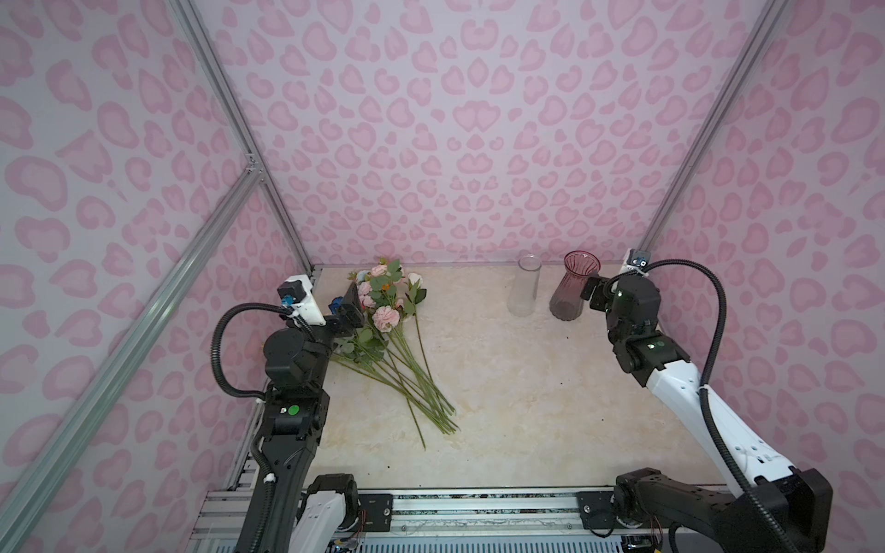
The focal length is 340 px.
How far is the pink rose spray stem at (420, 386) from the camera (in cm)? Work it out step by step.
Edges: (382, 342), (457, 430)
Physical size: about 32.6 cm
Size in pixels = sqrt((457 - 382)^2 + (430 - 342)^2) = 116 px
Distance = focal length * physical size / size in pixels = 340 * 32.6 / 116 = 95.6 cm
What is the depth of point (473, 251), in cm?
123.2
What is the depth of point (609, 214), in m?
1.106
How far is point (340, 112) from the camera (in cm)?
87.8
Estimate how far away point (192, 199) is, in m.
0.748
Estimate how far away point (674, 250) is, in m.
1.080
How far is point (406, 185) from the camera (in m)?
1.029
